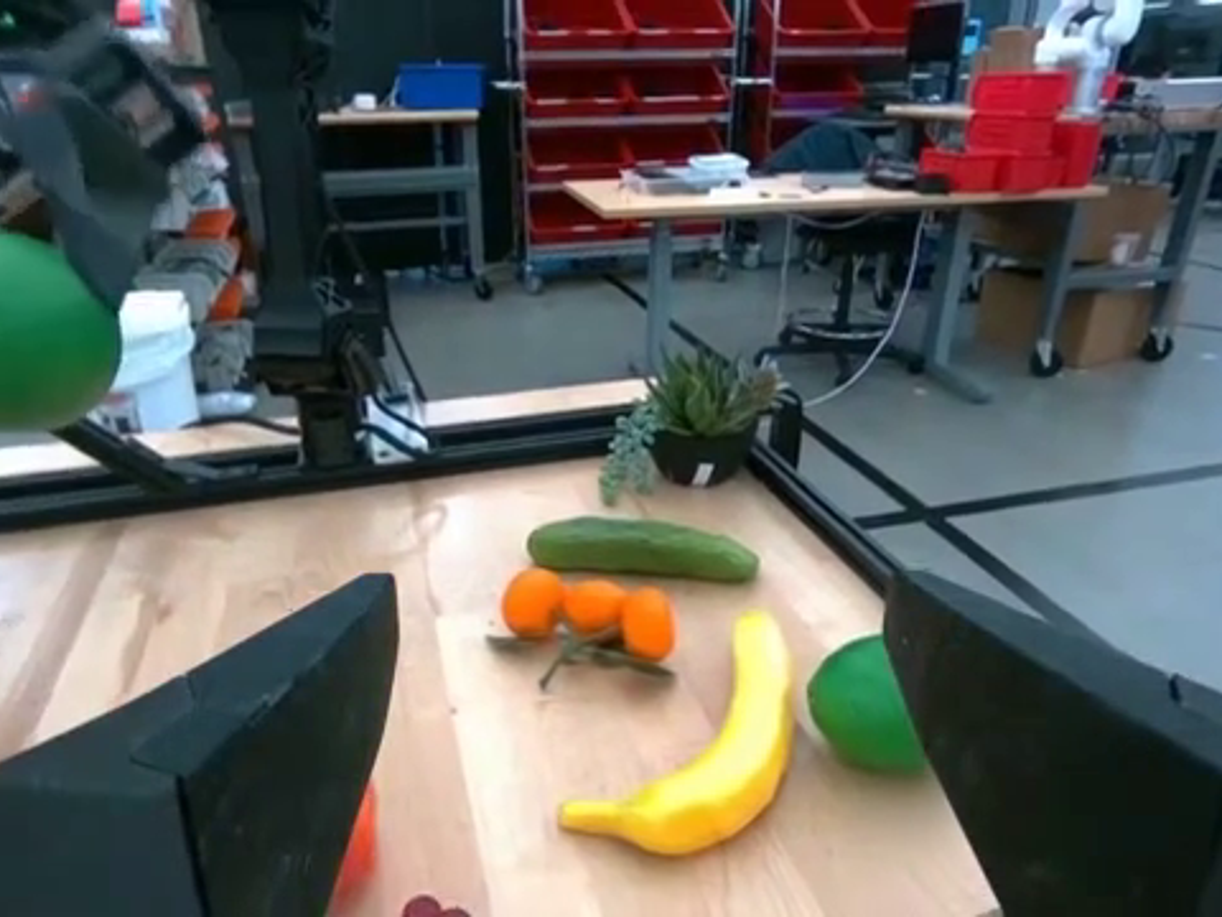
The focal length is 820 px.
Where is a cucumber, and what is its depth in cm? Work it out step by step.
Location: (612, 546)
Endpoints: (530, 539), (754, 556)
Size in pixels = √((754 − 530)² + (556 − 539)²) = 225 px
Physical size ≈ 15.9 cm
Depth = focal length × physical size ÷ size in pixels = 820 × 15.9 ÷ 225 = 57.9 cm
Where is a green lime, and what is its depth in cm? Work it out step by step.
Location: (854, 696)
Endpoints: (837, 650), (880, 770)
Size in pixels = √((880 − 837)² + (770 − 650)²) = 127 px
Physical size ≈ 6.1 cm
Depth = focal length × physical size ÷ size in pixels = 820 × 6.1 ÷ 127 = 39.4 cm
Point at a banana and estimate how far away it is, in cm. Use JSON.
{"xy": [696, 806], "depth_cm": 37.7}
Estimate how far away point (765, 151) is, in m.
4.593
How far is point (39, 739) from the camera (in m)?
0.458
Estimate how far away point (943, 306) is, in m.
3.146
